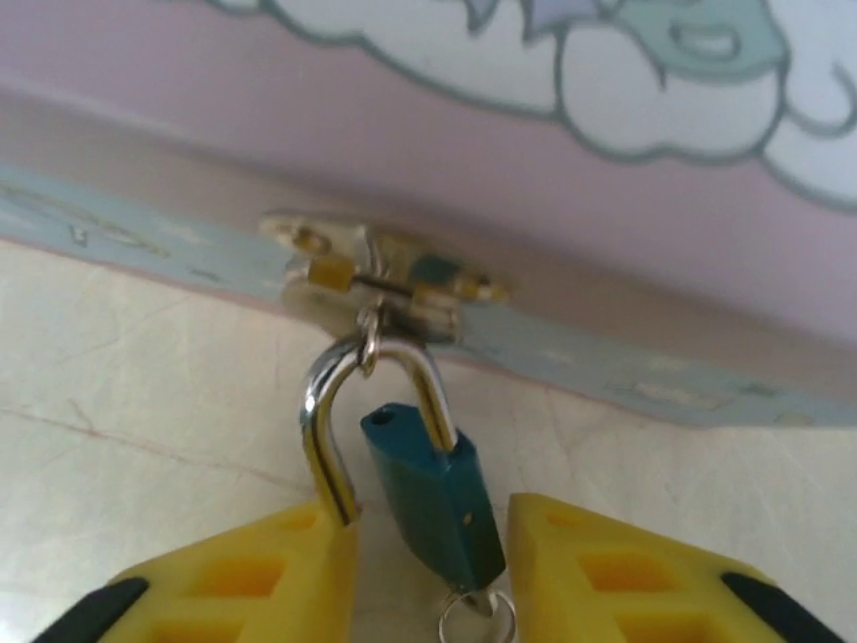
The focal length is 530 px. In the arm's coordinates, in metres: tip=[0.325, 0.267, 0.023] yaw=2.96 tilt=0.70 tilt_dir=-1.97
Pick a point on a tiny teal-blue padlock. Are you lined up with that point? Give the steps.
Tiny teal-blue padlock: at (431, 485)
Where the gripper would land if it went straight down: (430, 521)
Error right in the picture ~ -0.002 m
Error up in the picture ~ 0.008 m
Picture right, in the arm's axes = (cos(yaw), sin(yaw)) = (cos(2.96), sin(2.96)) = (-0.984, 0.181)
Picture up, in the arm's axes = (-sin(yaw), cos(yaw)) = (-0.181, -0.984)
Move = error right * picture right + error up * picture up = -0.002 * (-0.984, 0.181) + 0.008 * (-0.181, -0.984) = (0.001, -0.008) m
Target = tip + move = (0.325, 0.267) + (0.001, -0.008) = (0.326, 0.259) m
Length of the move = sqrt(0.001**2 + (-0.008)**2) = 0.008 m
Lined up (within 0.02 m)? 0.008 < 0.02, so yes
